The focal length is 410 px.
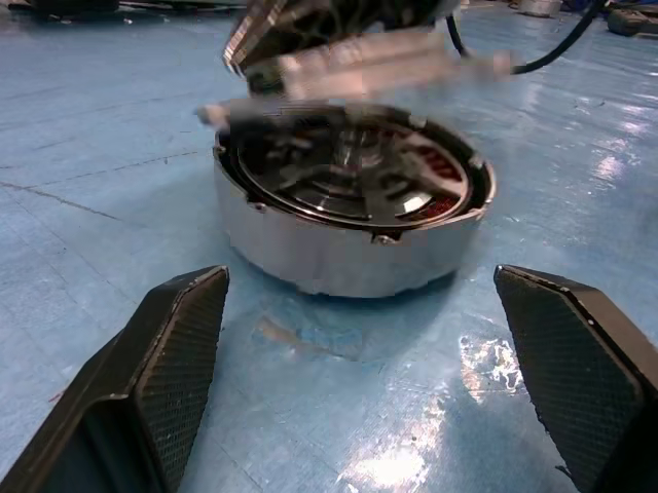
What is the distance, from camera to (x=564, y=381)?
0.07 m

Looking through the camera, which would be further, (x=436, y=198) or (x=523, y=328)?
(x=436, y=198)

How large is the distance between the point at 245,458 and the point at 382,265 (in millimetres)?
57

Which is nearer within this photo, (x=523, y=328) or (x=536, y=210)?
(x=523, y=328)

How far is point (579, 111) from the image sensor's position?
0.33 m

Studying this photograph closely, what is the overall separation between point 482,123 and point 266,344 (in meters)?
0.24

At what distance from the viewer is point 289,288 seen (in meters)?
0.13

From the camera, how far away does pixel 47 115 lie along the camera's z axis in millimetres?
234

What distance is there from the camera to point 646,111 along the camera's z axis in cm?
34.3

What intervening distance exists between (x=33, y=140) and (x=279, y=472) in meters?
0.21

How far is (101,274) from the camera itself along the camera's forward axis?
0.13m

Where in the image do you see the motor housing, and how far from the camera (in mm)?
[350,231], 102 mm

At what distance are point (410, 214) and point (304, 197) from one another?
3.2 centimetres

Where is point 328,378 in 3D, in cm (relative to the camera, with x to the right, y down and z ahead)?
(0.0, 3.3, 10.5)

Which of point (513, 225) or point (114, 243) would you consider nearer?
point (114, 243)

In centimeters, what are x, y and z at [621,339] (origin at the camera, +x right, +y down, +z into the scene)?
(4.7, 1.4, 6.4)

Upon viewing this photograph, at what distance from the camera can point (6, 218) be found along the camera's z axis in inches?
5.91

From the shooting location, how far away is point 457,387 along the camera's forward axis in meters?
0.11
